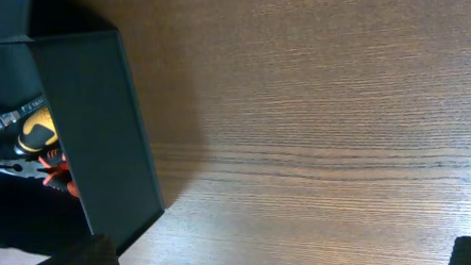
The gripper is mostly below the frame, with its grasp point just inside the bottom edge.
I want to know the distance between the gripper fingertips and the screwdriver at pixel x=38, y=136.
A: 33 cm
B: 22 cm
A
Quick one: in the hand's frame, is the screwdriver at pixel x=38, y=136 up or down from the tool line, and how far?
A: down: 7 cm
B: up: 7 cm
A
